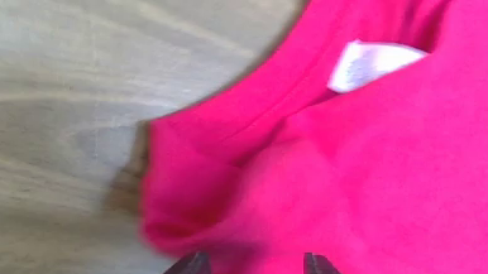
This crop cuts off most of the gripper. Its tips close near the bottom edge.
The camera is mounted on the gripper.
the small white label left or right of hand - Right
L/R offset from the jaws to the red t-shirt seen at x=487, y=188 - 124 mm right
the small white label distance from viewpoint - 213 mm
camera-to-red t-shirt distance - 275 mm
